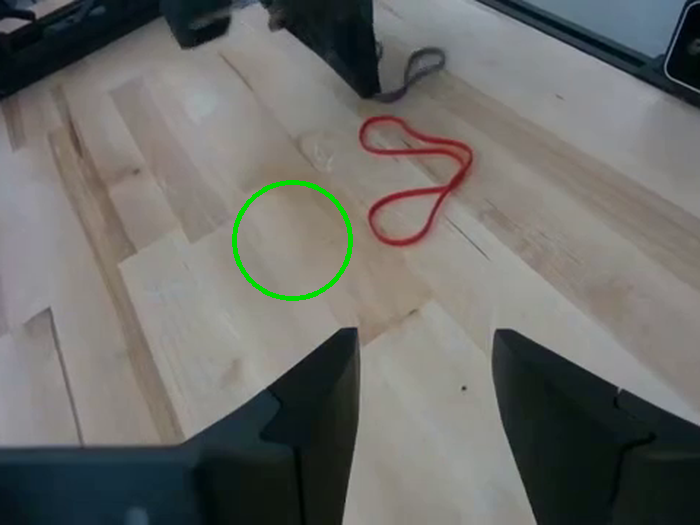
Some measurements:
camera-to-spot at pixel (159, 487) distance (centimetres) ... 3.6
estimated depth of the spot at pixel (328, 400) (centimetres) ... 7.2
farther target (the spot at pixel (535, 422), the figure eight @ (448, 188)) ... figure eight @ (448, 188)
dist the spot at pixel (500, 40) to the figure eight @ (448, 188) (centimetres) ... 14.2
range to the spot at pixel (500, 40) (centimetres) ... 32.5
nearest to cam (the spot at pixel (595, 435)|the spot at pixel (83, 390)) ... spot at pixel (595, 435)
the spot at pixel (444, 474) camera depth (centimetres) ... 18.2
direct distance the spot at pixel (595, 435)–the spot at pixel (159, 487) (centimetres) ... 5.4
